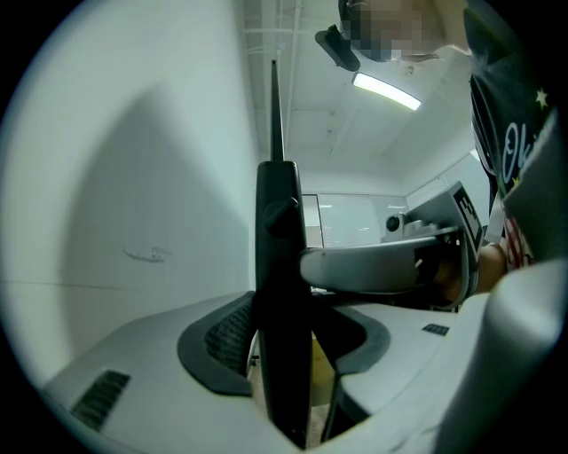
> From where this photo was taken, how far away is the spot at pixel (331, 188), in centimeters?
The spot at pixel (331, 188) lies at roughly 219.8 centimeters from the camera.
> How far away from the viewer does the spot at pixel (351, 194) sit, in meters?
The range from the camera to the spot at pixel (351, 194) is 2.202 meters.
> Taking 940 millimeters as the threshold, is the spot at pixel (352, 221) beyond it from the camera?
Yes
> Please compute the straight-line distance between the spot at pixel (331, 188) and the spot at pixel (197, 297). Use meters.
Measured in 3D, the distance from the spot at pixel (331, 188) to the spot at pixel (197, 297) is 2.312 meters.
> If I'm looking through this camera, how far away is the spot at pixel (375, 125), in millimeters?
The depth of the spot at pixel (375, 125) is 1760 millimeters.
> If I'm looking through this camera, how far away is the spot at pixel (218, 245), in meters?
Measured from the camera, the spot at pixel (218, 245) is 0.574 meters away.
